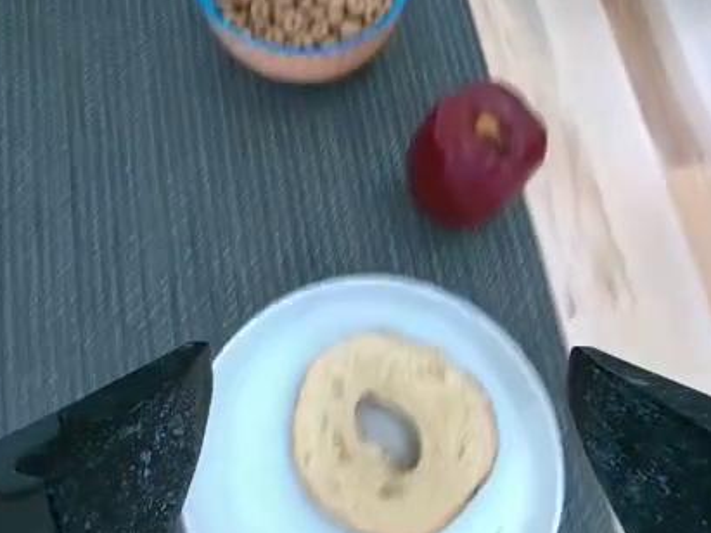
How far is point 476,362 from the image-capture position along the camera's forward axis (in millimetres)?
306

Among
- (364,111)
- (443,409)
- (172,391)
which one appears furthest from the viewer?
(364,111)

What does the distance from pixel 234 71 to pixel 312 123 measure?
0.063 m

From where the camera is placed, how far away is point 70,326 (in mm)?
307

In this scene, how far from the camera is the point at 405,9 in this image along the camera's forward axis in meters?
0.382

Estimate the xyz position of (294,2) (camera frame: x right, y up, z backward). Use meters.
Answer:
(-0.035, 0.150, -0.319)

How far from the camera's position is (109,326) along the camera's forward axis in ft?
1.012

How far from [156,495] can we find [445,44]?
35.8 cm

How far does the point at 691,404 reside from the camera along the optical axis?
0.262 ft

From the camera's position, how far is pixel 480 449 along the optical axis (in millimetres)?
279

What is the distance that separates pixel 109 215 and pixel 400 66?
206 millimetres

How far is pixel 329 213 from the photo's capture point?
0.335 m

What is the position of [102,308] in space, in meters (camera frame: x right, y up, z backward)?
(-0.143, -0.024, -0.311)

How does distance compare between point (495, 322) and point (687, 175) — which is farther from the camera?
point (687, 175)

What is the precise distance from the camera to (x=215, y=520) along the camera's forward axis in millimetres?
275

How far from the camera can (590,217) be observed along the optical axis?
34.5 cm

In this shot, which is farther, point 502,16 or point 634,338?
point 502,16

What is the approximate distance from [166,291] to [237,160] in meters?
0.091

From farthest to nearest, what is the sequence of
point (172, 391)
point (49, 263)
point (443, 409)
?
point (49, 263), point (443, 409), point (172, 391)

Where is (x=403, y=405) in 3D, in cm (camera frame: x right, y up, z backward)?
(2.5, -7.1, -28.7)

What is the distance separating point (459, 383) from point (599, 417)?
19.8 centimetres

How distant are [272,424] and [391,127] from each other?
0.194 m

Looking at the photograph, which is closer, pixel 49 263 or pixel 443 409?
pixel 443 409
